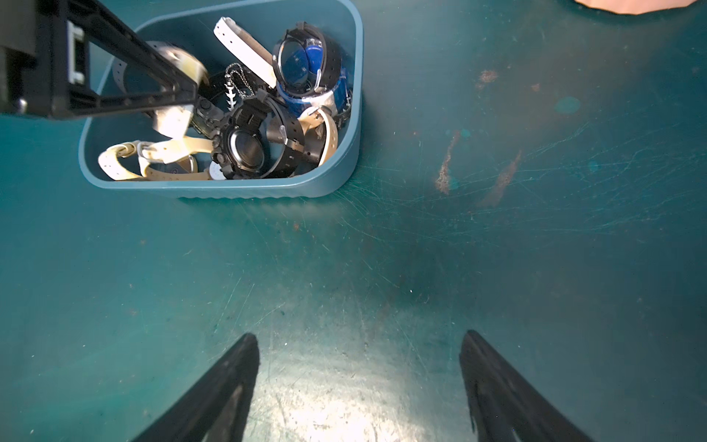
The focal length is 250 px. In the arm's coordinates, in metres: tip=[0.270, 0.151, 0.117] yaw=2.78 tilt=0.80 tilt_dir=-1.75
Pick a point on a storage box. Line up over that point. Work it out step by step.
Storage box: at (266, 17)
Where the gripper would land: (377, 327)
Error right in the picture ≈ -0.091 m
Error up in the picture ≈ 0.250 m
Picture right, in the arm's axes = (cos(yaw), sin(yaw)) = (cos(2.78), sin(2.78)) = (-0.935, 0.354)
Picture up, in the arm's axes = (-sin(yaw), cos(yaw)) = (-0.354, -0.935)
Move = error right × picture right + error up × picture up = -0.091 × (-0.935, 0.354) + 0.250 × (-0.354, -0.935) = (-0.003, -0.266) m
New position = tip + move = (0.270, 0.151) + (-0.003, -0.266) = (0.267, -0.115) m
Length of the move = √((-0.003)² + (-0.266)²) = 0.266 m
Lined up before moving (within 0.02 m)? 0.266 ≥ 0.02, so no
